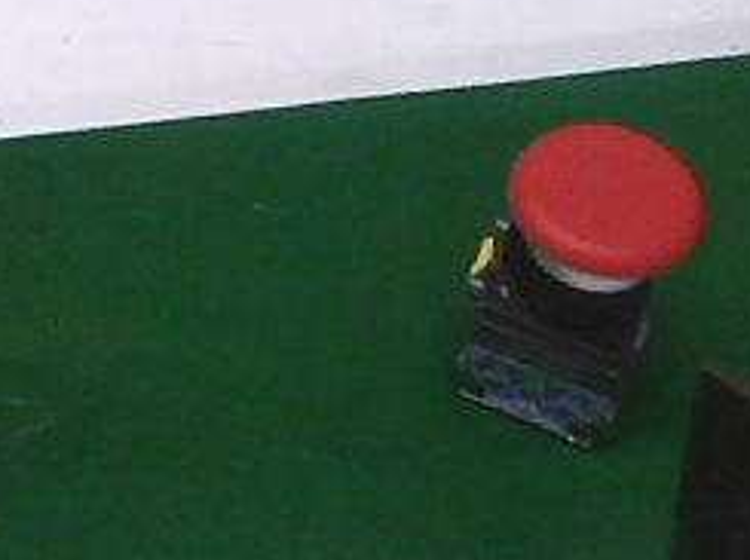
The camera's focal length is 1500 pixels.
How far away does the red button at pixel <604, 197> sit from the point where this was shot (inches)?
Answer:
11.6 in
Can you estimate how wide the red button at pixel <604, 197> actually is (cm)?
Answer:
3.7 cm
